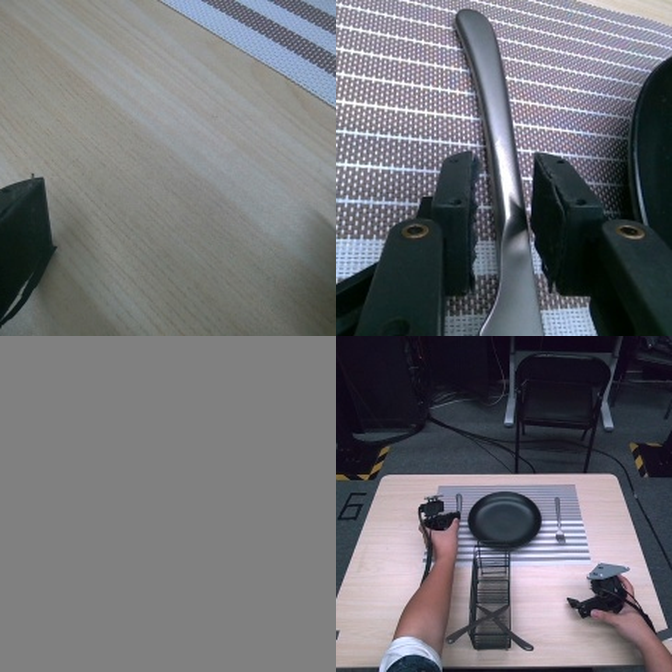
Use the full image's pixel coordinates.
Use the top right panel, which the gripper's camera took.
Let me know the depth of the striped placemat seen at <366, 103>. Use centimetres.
About 11.9 centimetres.
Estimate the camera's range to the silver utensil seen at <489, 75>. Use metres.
Depth: 0.139 metres.
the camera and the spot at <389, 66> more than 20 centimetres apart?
Nope.
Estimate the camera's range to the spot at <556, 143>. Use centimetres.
I'd say 14.6 centimetres.
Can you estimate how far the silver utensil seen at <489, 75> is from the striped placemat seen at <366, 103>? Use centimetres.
About 5.2 centimetres apart.
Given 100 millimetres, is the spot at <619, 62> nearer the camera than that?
Nope.
